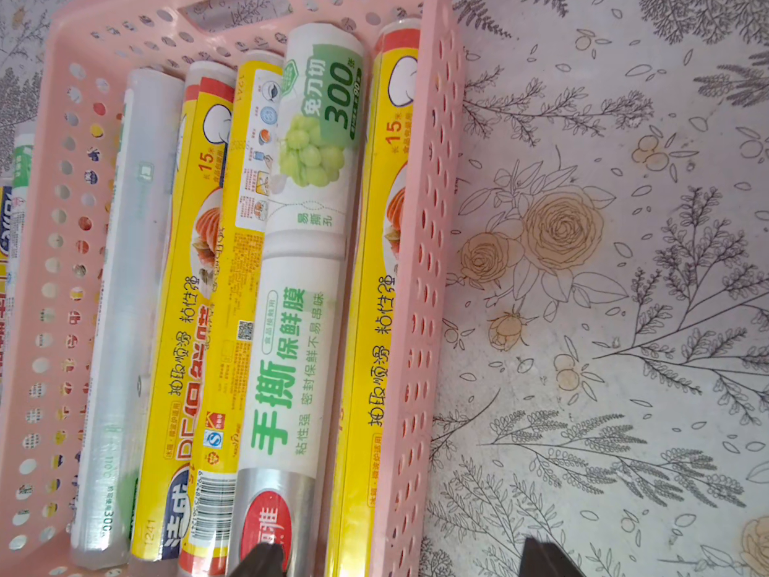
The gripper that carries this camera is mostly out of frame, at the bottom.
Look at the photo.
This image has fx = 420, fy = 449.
How far is the basket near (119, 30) beyond where the jaws currently end, along the gripper axis? Answer in cm. Answer in a sentence. To be level with the basket, the gripper must still advance 24.4 cm.
How much should the hand move in the plane perpendicular to the gripper's axis to point right at the basket? Answer in cm. Answer in a sentence. Lining the jaws up with the basket requires a translation of 17.5 cm left and 13.0 cm up.
